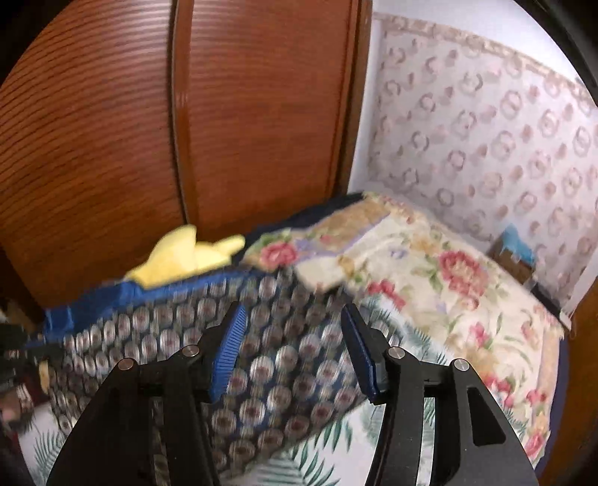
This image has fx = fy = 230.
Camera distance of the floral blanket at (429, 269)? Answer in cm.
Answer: 75 centimeters
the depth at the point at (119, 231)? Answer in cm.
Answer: 54 centimeters
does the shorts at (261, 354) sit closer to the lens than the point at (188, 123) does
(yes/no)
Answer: yes
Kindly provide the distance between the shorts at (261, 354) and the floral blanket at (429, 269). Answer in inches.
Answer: 32 inches
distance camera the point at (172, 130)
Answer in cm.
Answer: 51 centimeters
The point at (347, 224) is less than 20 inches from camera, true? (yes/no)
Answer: no
